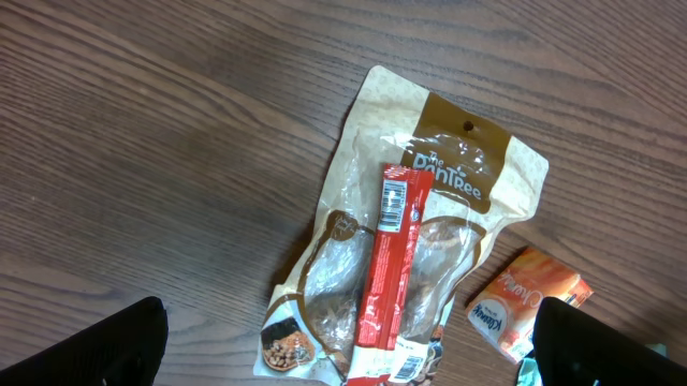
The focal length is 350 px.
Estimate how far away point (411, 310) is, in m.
0.243
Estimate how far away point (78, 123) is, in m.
0.219
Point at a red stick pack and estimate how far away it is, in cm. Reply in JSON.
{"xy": [406, 187], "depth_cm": 22.1}
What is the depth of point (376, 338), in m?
0.237
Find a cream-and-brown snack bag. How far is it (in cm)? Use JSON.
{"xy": [409, 129], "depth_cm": 23.0}
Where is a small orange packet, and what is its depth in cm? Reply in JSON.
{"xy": [535, 278], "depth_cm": 25.0}
